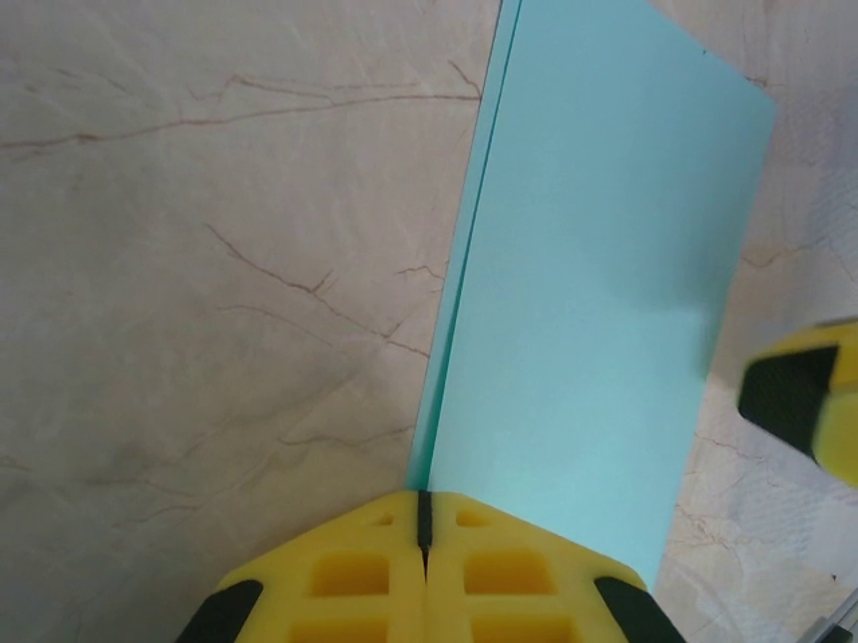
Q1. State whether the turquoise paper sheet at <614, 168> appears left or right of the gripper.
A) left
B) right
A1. B)

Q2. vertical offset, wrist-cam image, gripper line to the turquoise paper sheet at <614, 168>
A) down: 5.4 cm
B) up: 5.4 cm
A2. B)

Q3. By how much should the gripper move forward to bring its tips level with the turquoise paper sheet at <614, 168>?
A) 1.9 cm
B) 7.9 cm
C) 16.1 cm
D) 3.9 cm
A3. D)

